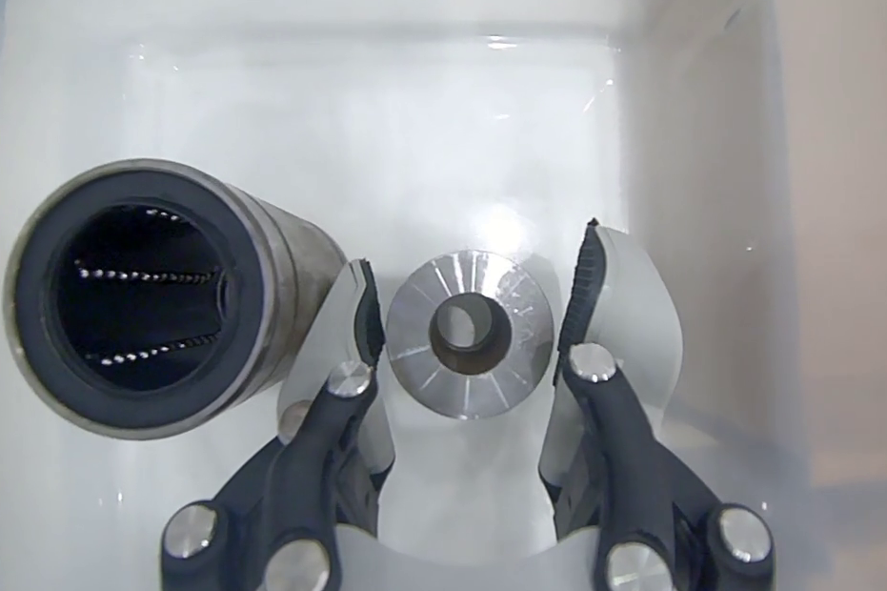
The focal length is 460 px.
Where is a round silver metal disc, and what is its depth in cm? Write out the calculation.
Position in the image: (468, 324)
Edges: (386, 334), (554, 334)
Size in pixels = 554 - 386 = 168 px
Actual size ~ 3.8 cm
Distance = focal length * actual size / size in pixels = 460 * 3.8 / 168 = 10.4 cm
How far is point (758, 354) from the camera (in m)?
0.099
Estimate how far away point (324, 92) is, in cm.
15.3
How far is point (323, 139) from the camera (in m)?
0.153
